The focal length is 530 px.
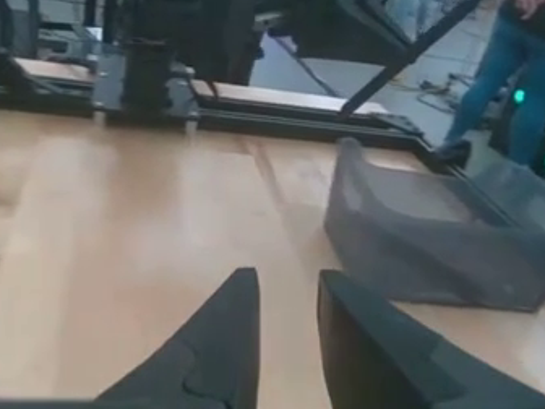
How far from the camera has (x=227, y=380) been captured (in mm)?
63

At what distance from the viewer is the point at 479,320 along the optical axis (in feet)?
1.434

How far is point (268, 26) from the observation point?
0.383 m

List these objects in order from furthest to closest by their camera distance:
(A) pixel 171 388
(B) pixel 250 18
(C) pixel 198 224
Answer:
(C) pixel 198 224 > (B) pixel 250 18 > (A) pixel 171 388

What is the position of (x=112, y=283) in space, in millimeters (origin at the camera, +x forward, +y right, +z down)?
(373, -116, 57)

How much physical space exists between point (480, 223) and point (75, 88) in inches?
19.03

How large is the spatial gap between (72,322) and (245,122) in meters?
0.397

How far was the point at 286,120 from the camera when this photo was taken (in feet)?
2.310

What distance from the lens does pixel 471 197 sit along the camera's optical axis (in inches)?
21.69

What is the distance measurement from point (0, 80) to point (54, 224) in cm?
25.2

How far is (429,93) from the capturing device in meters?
4.268

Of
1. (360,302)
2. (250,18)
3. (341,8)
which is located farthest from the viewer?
(341,8)

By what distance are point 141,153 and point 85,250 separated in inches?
7.50

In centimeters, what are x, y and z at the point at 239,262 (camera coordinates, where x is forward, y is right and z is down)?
(43.2, -2.8, 4.7)

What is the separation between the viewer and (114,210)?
0.456 metres

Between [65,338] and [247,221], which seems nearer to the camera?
[65,338]

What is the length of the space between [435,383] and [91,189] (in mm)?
455

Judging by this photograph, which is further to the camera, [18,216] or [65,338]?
[18,216]

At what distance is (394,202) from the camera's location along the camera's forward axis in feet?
1.716

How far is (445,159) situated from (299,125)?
189 mm

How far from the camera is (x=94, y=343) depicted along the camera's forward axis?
12.65 inches

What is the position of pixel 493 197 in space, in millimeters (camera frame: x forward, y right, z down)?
(542, 219, -7)

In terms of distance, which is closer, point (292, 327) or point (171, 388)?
point (171, 388)
